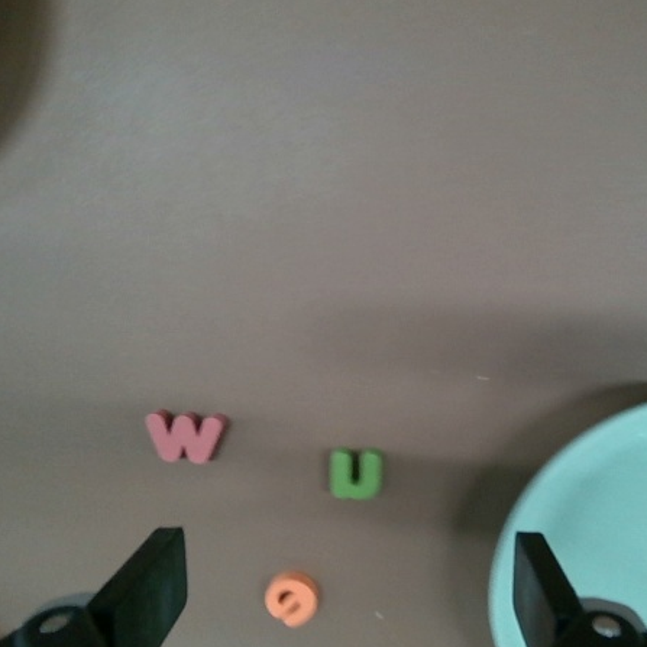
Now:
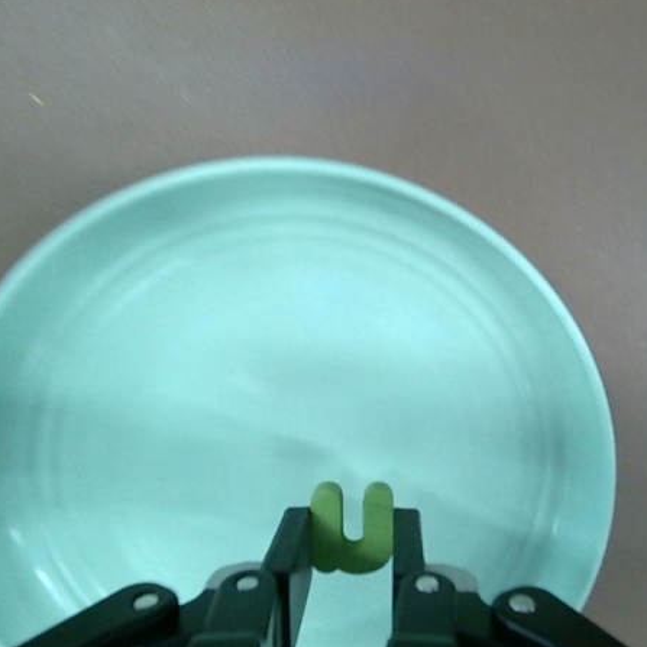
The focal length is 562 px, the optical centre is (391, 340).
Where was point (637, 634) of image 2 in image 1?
out of view
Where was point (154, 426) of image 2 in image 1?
[582, 554]
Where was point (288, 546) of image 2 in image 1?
on the gripper
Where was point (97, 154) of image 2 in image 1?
[521, 400]
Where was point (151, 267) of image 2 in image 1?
[579, 466]
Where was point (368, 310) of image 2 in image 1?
out of view
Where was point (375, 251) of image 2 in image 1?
out of view
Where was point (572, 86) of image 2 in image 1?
out of view
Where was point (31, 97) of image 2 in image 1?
[478, 378]
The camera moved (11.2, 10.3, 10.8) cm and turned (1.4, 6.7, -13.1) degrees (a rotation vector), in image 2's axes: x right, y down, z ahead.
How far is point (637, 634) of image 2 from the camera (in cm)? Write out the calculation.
In image 1: out of view, so can't triangulate
Depth by eye ≈ 21.2 cm
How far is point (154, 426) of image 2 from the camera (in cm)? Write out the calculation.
In image 1: (582, 554)
Lens distortion: small
Without the rotation = (582, 554) rotated by (-1.4, -6.7, 13.1) degrees = (460, 594)
Parallax in x = 460 - 154 = 306 px
Pixels from centre = 460 - 391 = 69 px
Depth = (focal length * move right - pixels from centre * move ahead) / parallax = (562 * 11.2 - 69 * 10.8) / 306 = (6294.4 - 745.2) / 306 = 5549.2 / 306 = 18.1 cm
